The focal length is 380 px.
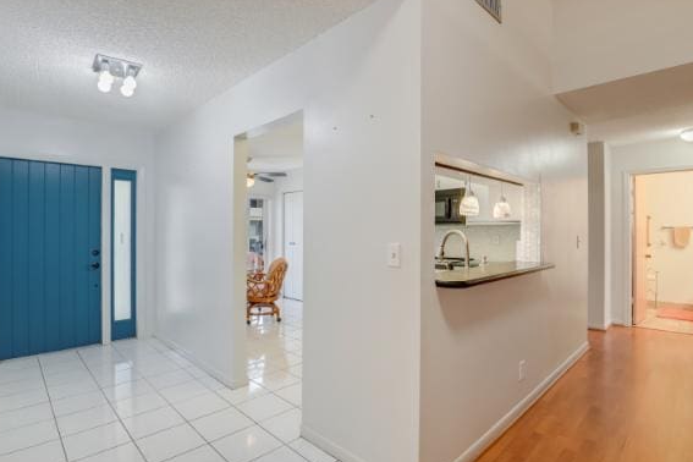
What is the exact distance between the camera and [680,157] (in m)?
4.76

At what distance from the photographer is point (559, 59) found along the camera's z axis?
3162 mm

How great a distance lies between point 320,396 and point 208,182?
213cm

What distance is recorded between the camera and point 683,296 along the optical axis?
20.1 ft

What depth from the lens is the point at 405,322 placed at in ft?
5.95

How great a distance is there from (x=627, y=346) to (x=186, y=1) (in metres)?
5.21

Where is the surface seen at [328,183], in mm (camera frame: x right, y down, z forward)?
(-109, -279, 2247)

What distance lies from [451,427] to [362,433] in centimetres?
47

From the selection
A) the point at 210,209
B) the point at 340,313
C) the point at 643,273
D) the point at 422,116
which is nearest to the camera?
the point at 422,116

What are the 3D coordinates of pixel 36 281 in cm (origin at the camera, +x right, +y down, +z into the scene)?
(-322, 53, 393)

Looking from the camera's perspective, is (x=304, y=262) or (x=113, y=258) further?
(x=113, y=258)

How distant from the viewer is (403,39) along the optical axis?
1826 millimetres

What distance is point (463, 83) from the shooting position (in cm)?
203

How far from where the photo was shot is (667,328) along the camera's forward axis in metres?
4.96

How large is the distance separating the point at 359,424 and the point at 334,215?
115 centimetres

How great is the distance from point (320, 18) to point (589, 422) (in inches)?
122

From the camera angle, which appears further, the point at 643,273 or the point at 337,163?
the point at 643,273

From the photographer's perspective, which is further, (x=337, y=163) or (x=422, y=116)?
(x=337, y=163)

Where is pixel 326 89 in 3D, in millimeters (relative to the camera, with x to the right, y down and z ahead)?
(-117, -843, 2265)

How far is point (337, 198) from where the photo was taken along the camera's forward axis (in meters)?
2.18

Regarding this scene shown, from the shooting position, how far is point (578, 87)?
3.07 m

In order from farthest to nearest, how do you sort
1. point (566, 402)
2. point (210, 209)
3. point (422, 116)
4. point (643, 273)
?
1. point (643, 273)
2. point (210, 209)
3. point (566, 402)
4. point (422, 116)

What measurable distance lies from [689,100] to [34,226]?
6.33 meters
